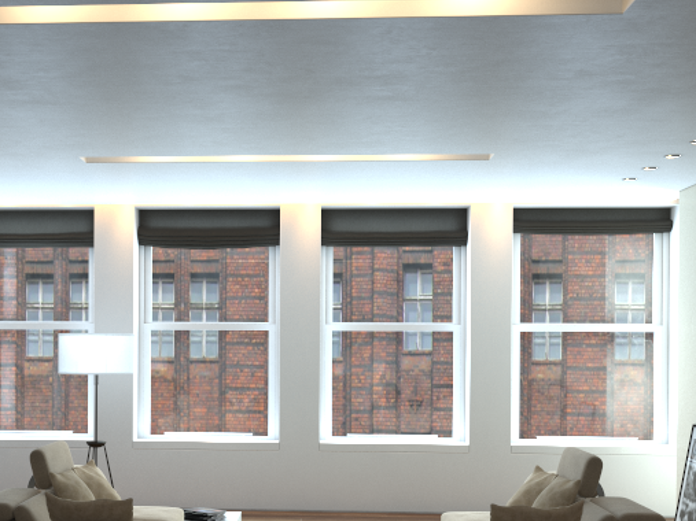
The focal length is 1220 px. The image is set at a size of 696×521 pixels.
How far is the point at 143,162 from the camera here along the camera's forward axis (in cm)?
914

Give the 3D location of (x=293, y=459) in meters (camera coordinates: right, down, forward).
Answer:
(-0.53, 1.95, 11.82)

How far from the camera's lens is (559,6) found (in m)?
5.27

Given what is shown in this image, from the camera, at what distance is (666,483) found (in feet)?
39.0

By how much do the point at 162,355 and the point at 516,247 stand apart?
370 centimetres

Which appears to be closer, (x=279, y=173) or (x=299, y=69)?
(x=299, y=69)

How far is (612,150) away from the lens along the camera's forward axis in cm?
880

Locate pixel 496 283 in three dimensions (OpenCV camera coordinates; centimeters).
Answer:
(142, 23, 1199)

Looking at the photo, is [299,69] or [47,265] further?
[47,265]

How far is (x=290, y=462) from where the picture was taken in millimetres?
11822

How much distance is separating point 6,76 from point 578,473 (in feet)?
14.0

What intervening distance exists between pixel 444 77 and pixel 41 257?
6951 mm

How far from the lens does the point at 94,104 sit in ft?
22.8

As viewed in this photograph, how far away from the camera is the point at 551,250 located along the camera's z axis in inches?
488

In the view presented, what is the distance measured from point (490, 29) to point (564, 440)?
7.46m

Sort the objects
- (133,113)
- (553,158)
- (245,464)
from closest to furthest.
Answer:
(133,113)
(553,158)
(245,464)

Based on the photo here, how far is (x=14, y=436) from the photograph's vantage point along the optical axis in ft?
39.7

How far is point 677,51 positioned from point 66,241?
761cm

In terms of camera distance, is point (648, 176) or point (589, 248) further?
point (589, 248)

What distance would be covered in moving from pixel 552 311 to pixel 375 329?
1.76 meters

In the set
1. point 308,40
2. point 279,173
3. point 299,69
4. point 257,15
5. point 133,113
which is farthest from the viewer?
point 279,173

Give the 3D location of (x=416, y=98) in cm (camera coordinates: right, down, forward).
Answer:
(37, -89, 691)

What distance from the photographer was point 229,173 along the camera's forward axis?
975 cm
